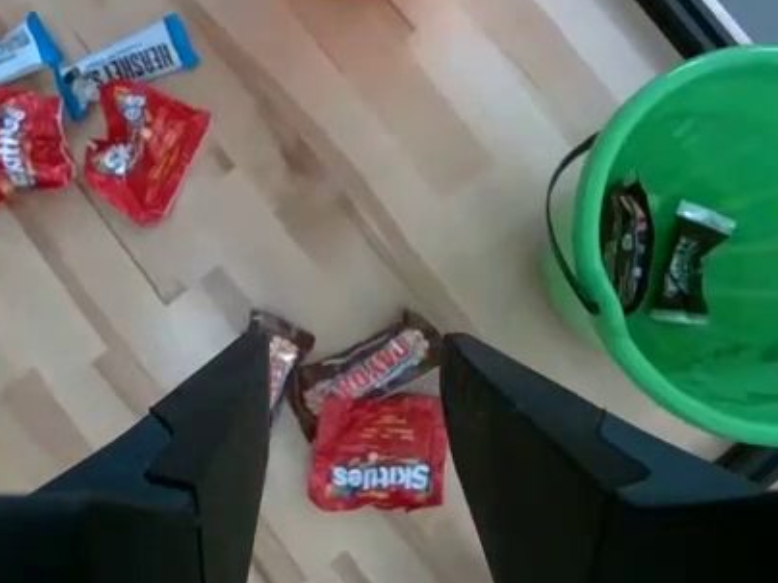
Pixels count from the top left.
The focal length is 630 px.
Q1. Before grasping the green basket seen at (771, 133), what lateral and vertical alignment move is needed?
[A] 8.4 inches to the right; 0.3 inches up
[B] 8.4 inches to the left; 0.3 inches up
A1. [A] 8.4 inches to the right; 0.3 inches up

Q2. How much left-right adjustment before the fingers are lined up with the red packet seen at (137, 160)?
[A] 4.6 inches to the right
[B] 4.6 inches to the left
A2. [B] 4.6 inches to the left

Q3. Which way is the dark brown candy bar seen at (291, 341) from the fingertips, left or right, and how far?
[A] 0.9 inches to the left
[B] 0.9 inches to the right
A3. [A] 0.9 inches to the left

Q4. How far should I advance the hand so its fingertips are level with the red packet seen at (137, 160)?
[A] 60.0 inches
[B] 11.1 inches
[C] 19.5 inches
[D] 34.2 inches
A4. [B] 11.1 inches

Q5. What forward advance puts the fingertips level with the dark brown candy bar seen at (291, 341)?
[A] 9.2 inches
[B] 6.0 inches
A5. [A] 9.2 inches

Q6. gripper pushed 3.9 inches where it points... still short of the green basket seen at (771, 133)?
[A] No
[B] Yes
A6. [B] Yes

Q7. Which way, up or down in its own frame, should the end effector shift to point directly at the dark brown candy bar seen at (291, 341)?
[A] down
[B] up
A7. [A] down

